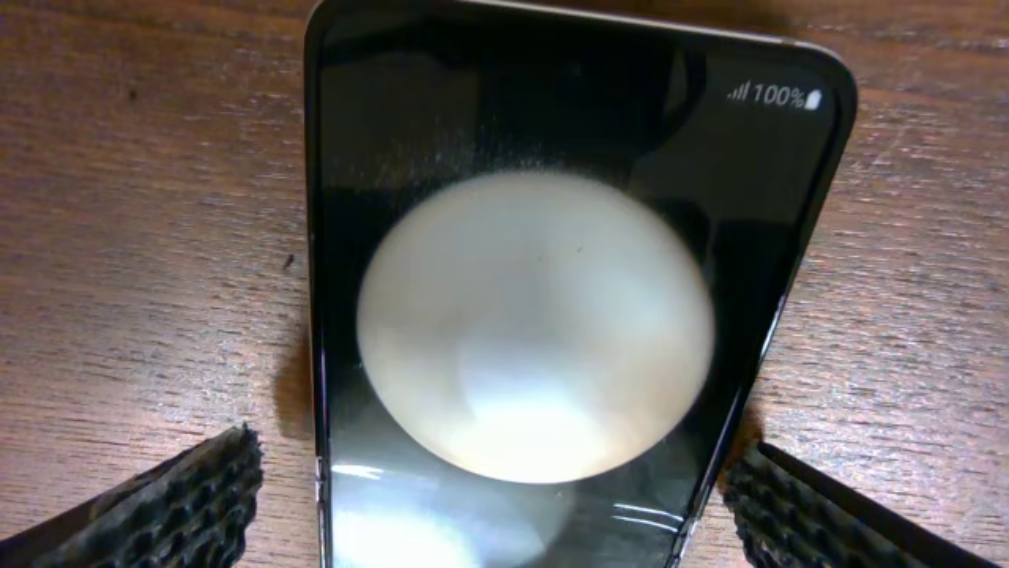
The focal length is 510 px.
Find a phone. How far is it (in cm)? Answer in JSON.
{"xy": [464, 89], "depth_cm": 6.9}
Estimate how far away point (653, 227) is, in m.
0.073
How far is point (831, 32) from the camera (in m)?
0.068
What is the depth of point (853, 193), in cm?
7.6
